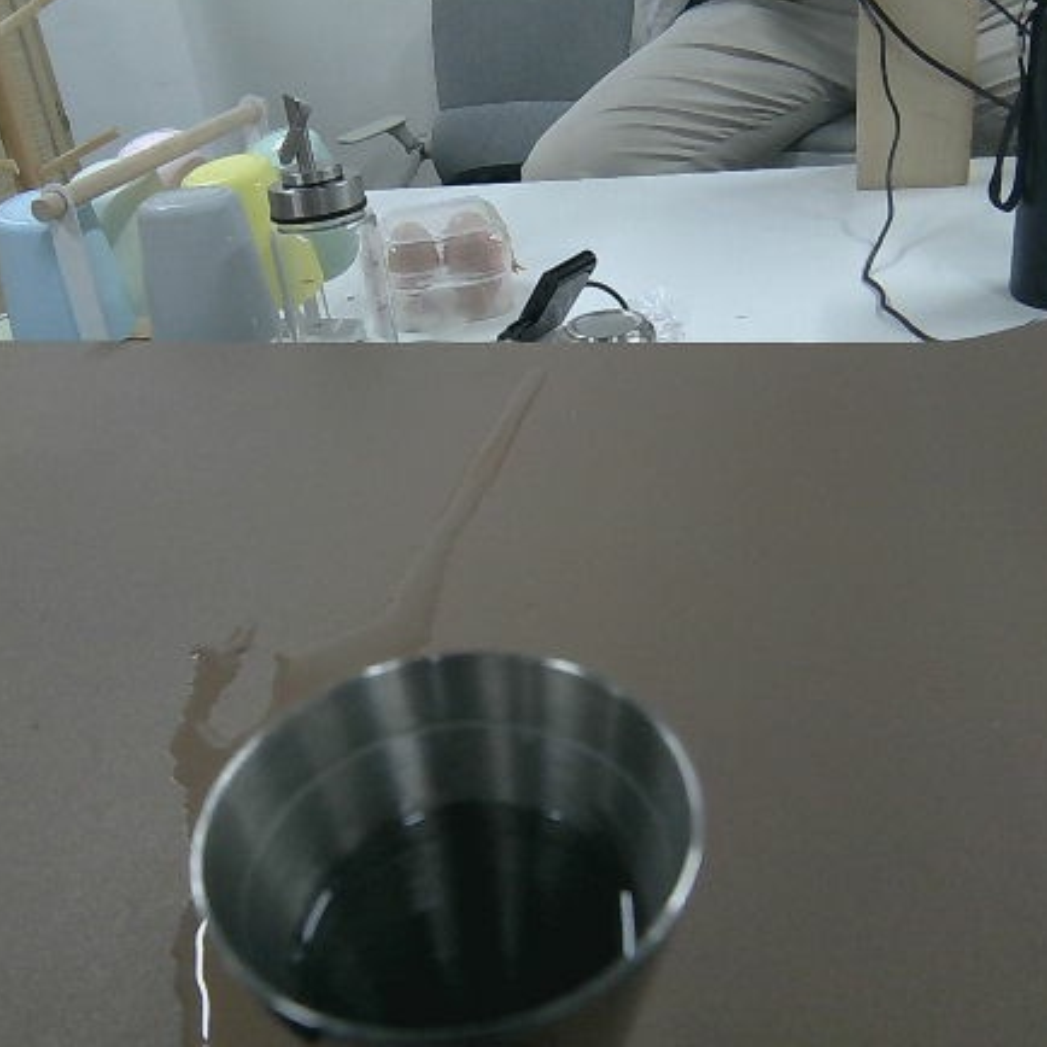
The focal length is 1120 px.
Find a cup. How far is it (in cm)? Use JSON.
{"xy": [445, 855], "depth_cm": 12.7}
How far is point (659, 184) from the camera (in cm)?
111.2
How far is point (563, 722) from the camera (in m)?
0.12
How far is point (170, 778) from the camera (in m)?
0.29
